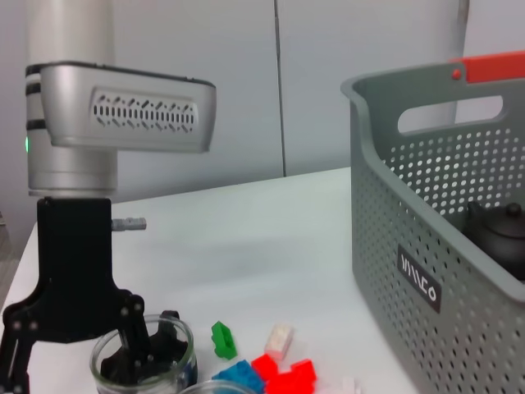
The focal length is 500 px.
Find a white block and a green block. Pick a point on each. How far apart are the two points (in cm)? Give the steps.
White block: pixel (280, 340), depth ≈ 42.3 cm
Green block: pixel (221, 334), depth ≈ 42.6 cm
Offset in the image plane ≈ 5.0 cm
Depth offset = 42.6 - 42.3 = 0.3 cm
Distance = √(offset in the image plane² + depth offset²) = √(5.0² + 0.3²) = 5.0 cm
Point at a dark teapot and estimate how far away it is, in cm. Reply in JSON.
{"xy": [496, 229], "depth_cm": 47.0}
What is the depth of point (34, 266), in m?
0.572
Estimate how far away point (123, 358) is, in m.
0.371
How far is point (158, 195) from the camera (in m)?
0.715
